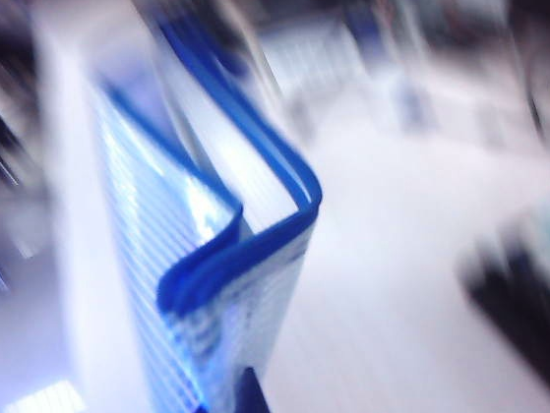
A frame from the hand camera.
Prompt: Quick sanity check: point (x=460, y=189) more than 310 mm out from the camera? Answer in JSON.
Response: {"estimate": true}

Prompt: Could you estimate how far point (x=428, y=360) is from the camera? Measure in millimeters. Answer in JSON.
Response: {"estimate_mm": 344}

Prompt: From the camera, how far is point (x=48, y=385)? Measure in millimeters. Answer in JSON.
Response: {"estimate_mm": 1186}

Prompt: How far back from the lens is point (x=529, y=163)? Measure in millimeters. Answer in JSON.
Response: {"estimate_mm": 472}

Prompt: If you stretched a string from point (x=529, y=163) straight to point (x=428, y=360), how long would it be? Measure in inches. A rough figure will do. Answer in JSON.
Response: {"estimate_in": 10}

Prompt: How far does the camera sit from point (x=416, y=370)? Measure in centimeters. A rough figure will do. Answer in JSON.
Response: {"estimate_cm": 34}

